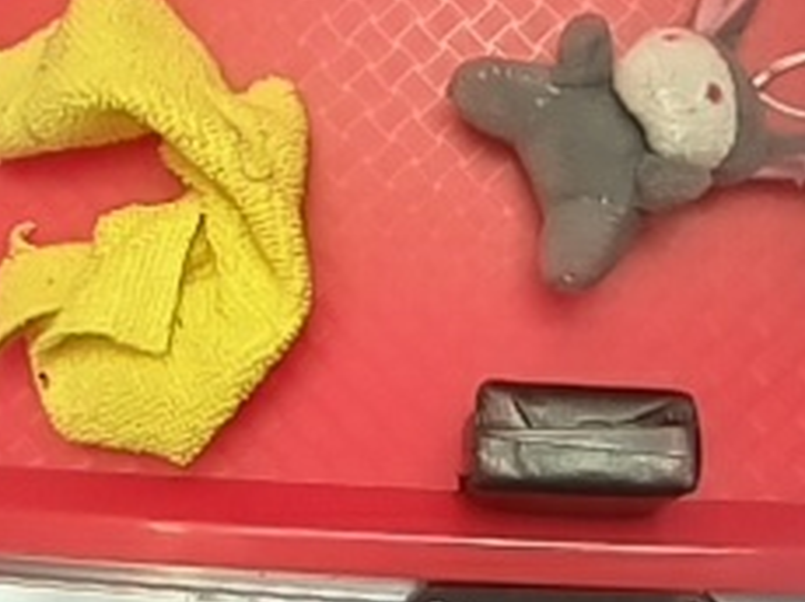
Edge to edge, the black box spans 22 millimetres.
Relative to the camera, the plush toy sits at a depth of 258 millimetres.
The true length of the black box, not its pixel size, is 48 millimetres.
